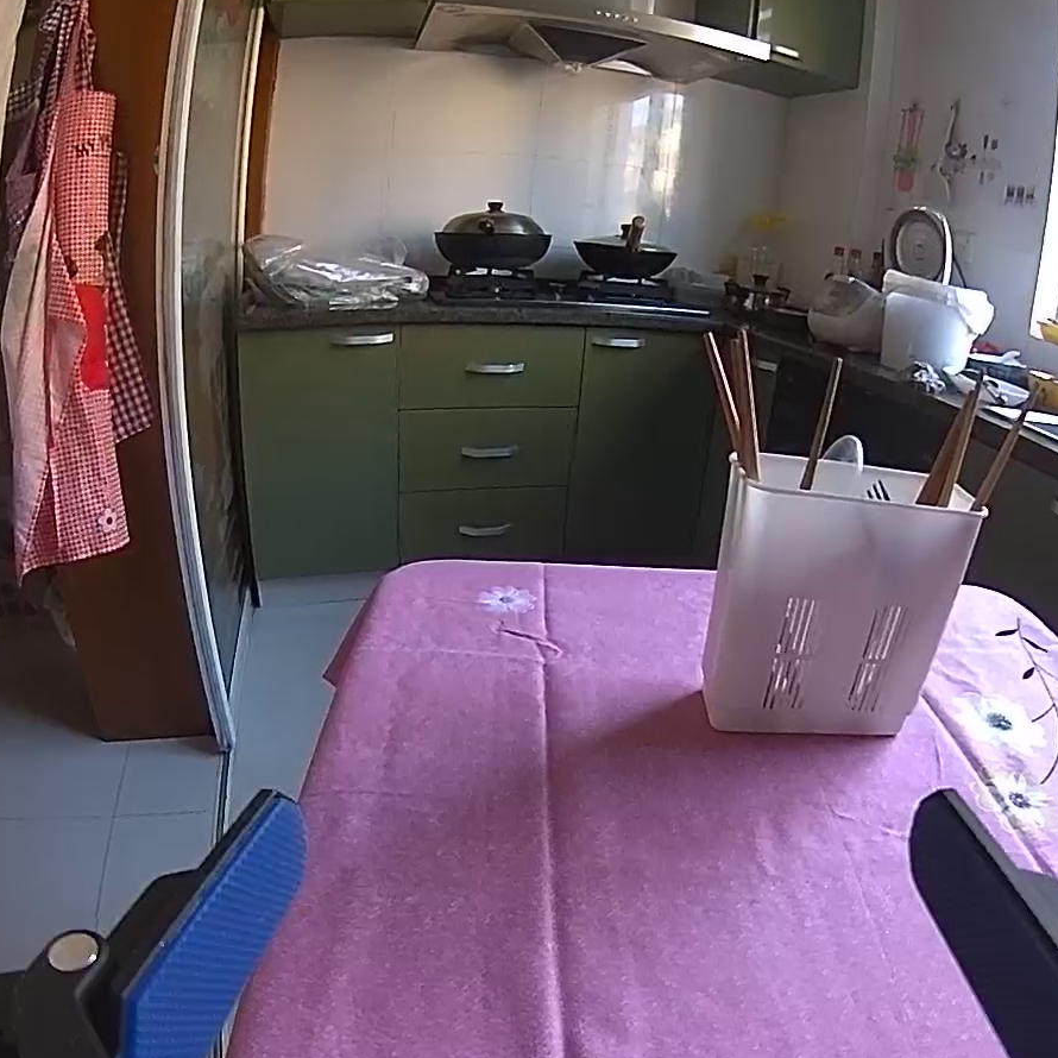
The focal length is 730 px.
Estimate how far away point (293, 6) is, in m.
1.278
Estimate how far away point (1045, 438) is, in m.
1.044
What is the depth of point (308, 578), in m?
1.865
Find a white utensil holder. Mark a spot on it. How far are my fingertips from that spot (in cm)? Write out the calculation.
Where the fingertips would meet: at (604, 786), depth ~ 13.1 cm
White utensil holder: at (836, 585), depth ~ 38.1 cm
Forward = object depth - fingertip depth = 38.1 - 13.1 = 25.0 cm
Right of the fingertips ~ 12.4 cm
Down from the fingertips ~ -4.0 cm
Total distance = sqrt(forward**2 + right**2 + down**2) = sqrt(25.0**2 + 12.4**2 + (-4.0)**2) = 28.2 cm
